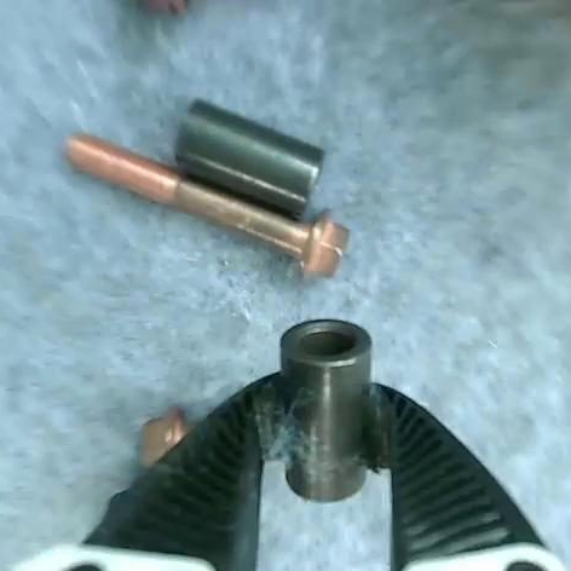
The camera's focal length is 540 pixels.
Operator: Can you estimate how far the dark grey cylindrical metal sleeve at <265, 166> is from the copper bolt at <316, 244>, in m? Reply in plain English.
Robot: A string stretched from the copper bolt at <316, 244> to the dark grey cylindrical metal sleeve at <265, 166> would measure 0.022 metres.
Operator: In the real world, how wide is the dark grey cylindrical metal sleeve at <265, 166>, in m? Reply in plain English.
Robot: The dark grey cylindrical metal sleeve at <265, 166> is roughly 0.018 metres across.
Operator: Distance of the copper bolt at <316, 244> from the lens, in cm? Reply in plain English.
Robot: The distance between the lens and the copper bolt at <316, 244> is 13.5 centimetres.
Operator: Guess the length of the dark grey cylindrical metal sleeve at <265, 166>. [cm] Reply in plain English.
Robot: The object referred to as the dark grey cylindrical metal sleeve at <265, 166> is roughly 3.3 centimetres long.
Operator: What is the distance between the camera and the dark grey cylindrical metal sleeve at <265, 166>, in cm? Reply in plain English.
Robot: The dark grey cylindrical metal sleeve at <265, 166> lies at roughly 13.0 centimetres from the camera.
